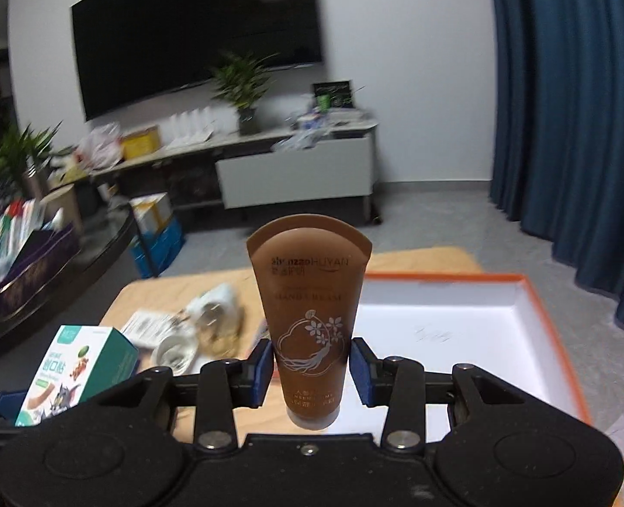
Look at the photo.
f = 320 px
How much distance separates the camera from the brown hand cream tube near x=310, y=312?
It's roughly 0.125m from the lens.

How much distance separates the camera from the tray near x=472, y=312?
It's roughly 0.350m from the lens.

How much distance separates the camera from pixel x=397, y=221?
It's roughly 1.434m from the lens.

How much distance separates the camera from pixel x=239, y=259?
It's roughly 1.274m from the lens.

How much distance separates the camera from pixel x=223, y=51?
It's roughly 1.223m from the lens.

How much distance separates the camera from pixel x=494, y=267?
It's roughly 1.063m from the lens.

